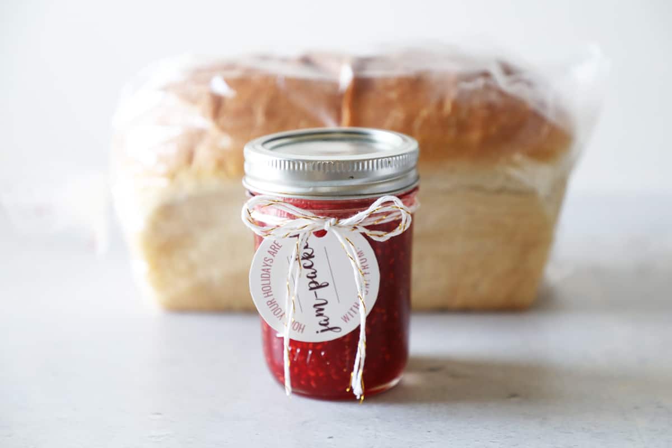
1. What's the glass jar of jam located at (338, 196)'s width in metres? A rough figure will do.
0.06
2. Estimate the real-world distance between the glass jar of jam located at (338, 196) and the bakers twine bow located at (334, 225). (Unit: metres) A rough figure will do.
0.01
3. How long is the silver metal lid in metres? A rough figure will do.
0.07
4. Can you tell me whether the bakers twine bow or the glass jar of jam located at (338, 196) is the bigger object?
glass jar of jam
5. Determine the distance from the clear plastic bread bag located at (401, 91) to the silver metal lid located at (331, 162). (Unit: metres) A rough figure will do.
0.12
